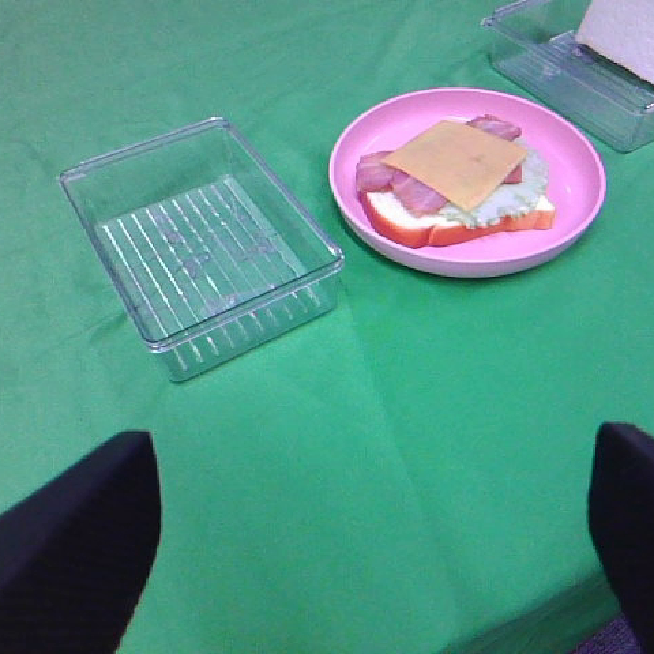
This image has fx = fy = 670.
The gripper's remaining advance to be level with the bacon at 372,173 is 421 mm.
